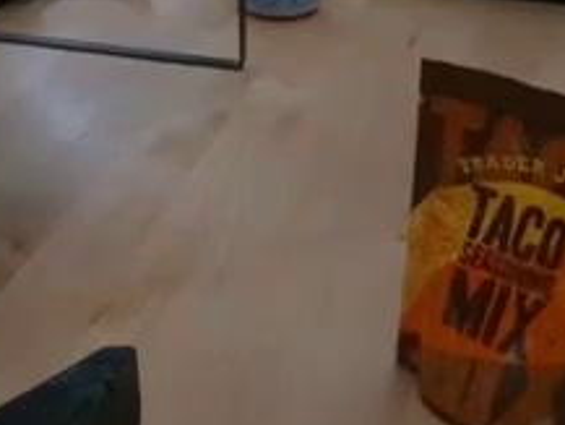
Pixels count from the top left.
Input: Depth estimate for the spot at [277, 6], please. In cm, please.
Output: 62.4 cm
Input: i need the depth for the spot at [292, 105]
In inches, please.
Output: 20.2 in
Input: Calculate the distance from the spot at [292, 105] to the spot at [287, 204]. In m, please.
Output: 0.108 m
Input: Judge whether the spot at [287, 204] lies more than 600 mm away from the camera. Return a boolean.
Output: false
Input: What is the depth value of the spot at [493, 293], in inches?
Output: 10.1 in
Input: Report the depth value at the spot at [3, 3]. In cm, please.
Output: 64.6 cm
